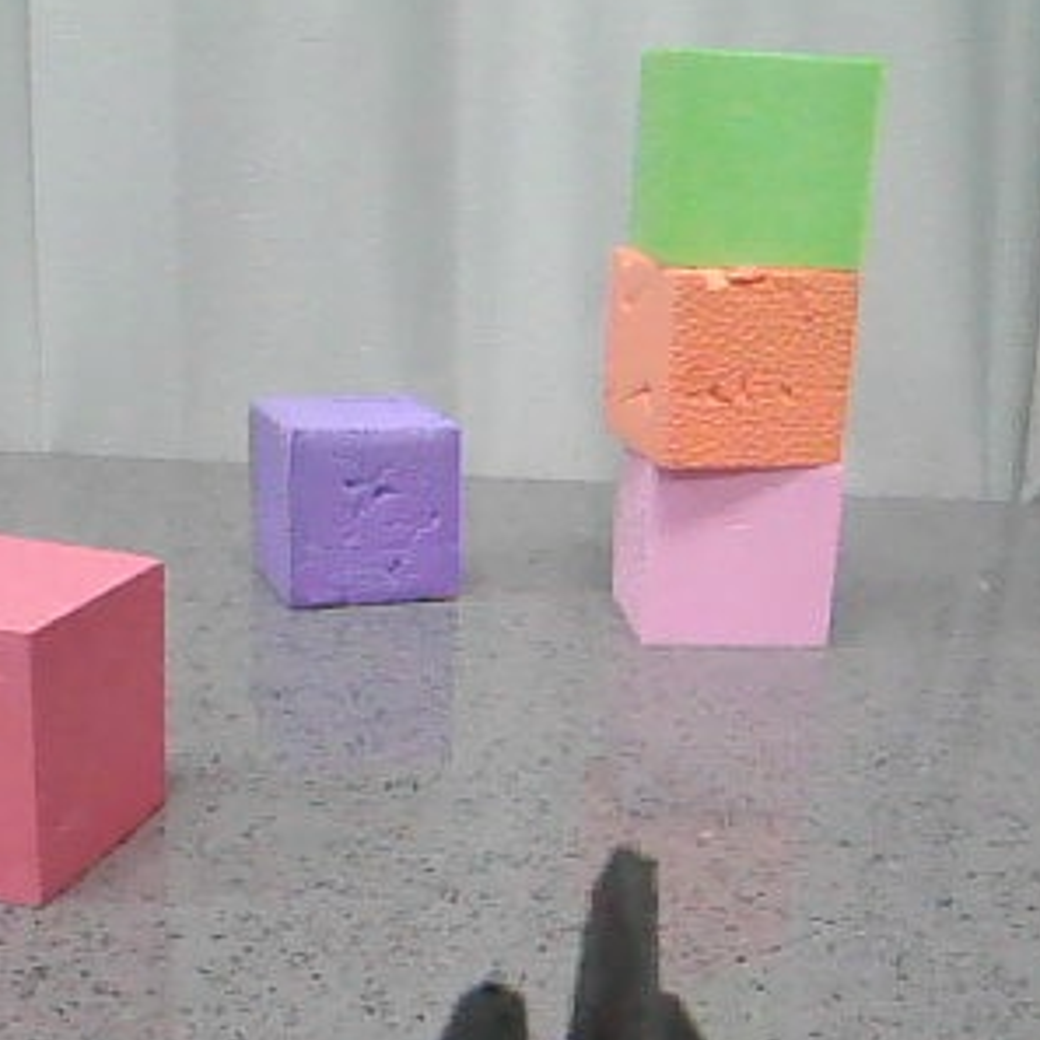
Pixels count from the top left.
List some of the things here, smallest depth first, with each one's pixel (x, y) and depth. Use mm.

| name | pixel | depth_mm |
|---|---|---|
| green cube | [740, 159] | 504 |
| orange cube | [705, 369] | 517 |
| pink cube | [747, 558] | 548 |
| purple cube | [358, 498] | 565 |

